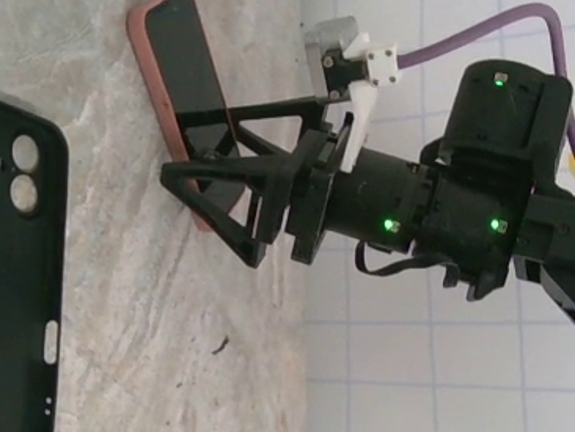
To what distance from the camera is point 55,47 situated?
0.297 m

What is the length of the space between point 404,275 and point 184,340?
0.323 metres

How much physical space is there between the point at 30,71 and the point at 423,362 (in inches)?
19.17

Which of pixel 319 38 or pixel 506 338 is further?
pixel 506 338

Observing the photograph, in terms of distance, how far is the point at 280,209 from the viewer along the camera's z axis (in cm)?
33.5

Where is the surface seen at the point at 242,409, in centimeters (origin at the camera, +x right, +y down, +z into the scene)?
(-3.4, 14.7, 46.1)

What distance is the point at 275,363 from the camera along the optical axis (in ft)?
1.731

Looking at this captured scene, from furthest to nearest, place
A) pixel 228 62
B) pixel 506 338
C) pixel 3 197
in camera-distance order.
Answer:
pixel 506 338 > pixel 228 62 > pixel 3 197

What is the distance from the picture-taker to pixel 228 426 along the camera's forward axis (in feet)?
1.431

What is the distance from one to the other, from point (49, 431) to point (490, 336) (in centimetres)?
47.0

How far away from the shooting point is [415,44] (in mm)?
676

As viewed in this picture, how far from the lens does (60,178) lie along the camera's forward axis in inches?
11.07

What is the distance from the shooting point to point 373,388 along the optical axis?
64.7cm

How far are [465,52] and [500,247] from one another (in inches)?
14.49

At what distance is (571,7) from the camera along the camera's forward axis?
625mm

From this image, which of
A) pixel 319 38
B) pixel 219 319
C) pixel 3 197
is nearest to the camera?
pixel 3 197

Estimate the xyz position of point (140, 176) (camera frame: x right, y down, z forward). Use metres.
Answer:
(-0.085, -0.022, 0.356)

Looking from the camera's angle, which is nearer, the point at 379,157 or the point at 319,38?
the point at 319,38

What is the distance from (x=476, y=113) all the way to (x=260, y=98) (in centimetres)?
22.0

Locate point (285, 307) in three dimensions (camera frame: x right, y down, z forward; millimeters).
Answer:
(-2, 83, 556)

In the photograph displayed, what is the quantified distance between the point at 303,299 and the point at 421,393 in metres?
0.162

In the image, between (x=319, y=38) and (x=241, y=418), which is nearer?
(x=319, y=38)

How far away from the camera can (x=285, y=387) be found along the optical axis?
0.544m
